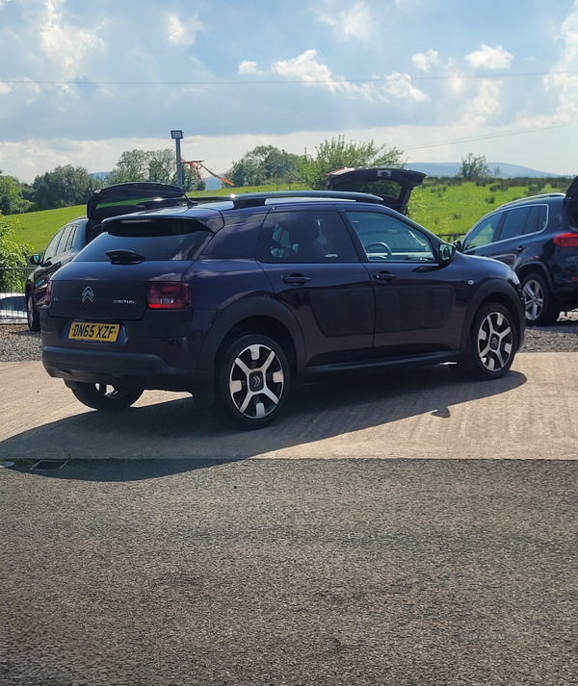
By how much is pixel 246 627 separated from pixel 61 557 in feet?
3.95

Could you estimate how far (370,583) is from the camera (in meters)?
3.80

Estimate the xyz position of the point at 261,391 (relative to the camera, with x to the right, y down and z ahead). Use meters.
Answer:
(-0.20, 0.36, 6.96)

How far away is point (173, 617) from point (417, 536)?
1.37 m

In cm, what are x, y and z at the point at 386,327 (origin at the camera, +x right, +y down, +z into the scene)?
(82, -13, 785)

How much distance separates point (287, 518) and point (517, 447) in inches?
82.6

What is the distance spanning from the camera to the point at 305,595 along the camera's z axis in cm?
370

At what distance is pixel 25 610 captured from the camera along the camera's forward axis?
3621 millimetres

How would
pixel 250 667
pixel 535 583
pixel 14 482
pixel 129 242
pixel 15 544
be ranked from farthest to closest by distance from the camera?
pixel 129 242, pixel 14 482, pixel 15 544, pixel 535 583, pixel 250 667

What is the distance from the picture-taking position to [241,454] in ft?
20.5

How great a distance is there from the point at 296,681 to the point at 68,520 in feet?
7.21

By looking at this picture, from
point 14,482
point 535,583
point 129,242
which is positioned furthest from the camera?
point 129,242

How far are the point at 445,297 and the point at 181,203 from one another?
2.47 m

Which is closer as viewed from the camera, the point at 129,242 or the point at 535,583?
the point at 535,583

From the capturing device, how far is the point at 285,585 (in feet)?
12.5

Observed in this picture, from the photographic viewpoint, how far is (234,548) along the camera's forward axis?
4.29 meters

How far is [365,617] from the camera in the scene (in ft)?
11.3

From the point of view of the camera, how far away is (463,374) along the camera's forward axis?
914cm

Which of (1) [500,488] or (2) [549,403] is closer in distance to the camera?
(1) [500,488]

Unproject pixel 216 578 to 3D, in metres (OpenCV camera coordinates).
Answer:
(-0.30, 0.98, 3.89)

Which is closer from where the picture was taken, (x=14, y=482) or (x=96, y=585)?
(x=96, y=585)

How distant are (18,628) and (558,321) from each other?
12.8 metres

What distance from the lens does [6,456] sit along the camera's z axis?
6406 millimetres
